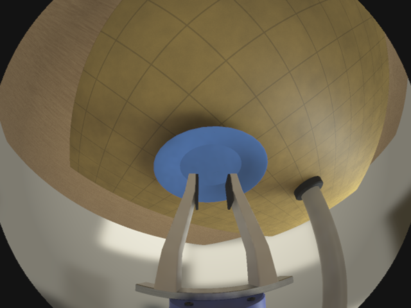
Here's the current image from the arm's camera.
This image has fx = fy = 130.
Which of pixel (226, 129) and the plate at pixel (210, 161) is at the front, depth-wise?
Pixel (226, 129)
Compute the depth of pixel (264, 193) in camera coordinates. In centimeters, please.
28.6 cm
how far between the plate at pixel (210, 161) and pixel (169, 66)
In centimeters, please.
13.7 cm
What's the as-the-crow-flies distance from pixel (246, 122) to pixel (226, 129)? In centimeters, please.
3.5 cm
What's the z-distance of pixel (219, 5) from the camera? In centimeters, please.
6.7 cm
